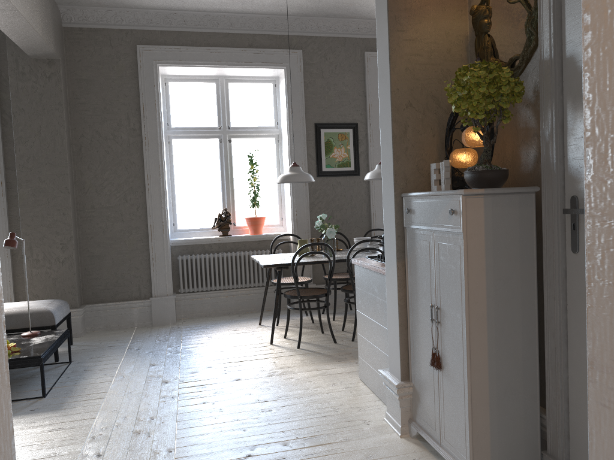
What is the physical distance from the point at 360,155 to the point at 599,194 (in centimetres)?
540

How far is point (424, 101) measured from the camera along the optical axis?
9.17 feet

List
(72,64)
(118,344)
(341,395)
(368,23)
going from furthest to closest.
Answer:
(368,23) → (72,64) → (118,344) → (341,395)

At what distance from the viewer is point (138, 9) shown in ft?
17.7

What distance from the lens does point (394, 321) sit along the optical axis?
2.87 metres

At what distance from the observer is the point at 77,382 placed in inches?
155

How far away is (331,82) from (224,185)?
1.73 m

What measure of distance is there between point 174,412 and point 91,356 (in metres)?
1.77

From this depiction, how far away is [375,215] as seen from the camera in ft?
20.7

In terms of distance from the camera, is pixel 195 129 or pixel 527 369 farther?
pixel 195 129

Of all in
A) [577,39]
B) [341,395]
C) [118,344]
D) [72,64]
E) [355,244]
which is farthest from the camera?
[72,64]

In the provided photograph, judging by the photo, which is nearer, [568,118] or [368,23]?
[568,118]

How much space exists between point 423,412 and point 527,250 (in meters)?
1.02

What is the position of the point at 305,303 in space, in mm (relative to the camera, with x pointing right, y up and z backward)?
(-281, -844, -6100)

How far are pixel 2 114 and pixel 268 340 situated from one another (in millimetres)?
3473

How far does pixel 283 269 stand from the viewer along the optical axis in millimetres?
6294

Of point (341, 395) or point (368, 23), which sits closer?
point (341, 395)

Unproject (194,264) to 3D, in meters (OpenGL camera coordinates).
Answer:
(-1.51, -0.38, -5.93)

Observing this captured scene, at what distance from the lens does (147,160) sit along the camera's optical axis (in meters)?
5.62

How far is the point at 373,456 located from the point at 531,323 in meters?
1.03

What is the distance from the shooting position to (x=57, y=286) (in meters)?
5.30

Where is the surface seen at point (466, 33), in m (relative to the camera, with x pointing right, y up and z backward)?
(0.73, 1.05, -2.84)

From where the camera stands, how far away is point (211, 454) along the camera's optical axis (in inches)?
107
